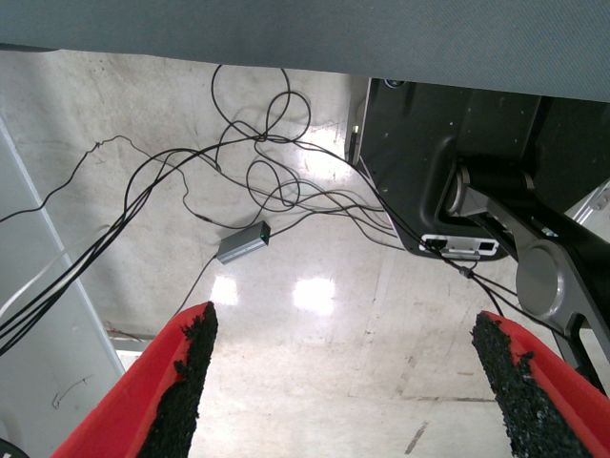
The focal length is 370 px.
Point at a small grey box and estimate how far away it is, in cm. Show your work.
Position in the image: (251, 239)
Edges: (216, 254), (270, 230)
Apparent size = √((270 − 216)² + (254 − 230)²) = 59 px
Real size ≈ 21.9 cm
Distance from the camera = focal length × real size / apparent size = 370 × 21.9 / 59 = 137.3 cm
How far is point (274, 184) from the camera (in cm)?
128.7
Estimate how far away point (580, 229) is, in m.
0.631
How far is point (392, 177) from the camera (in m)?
0.904
